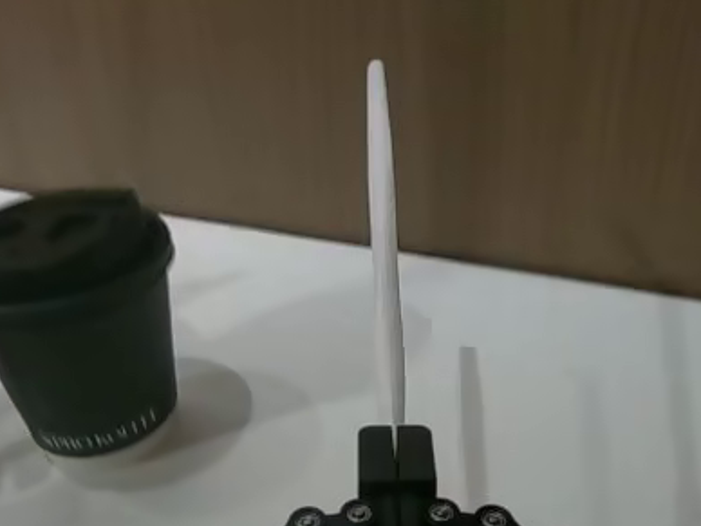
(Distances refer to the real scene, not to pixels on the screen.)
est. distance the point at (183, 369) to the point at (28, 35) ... 314 millimetres.
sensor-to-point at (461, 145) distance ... 417 millimetres.
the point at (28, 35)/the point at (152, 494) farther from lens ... The point at (28, 35).
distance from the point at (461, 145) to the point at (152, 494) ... 260 millimetres.
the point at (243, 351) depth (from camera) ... 327 millimetres.
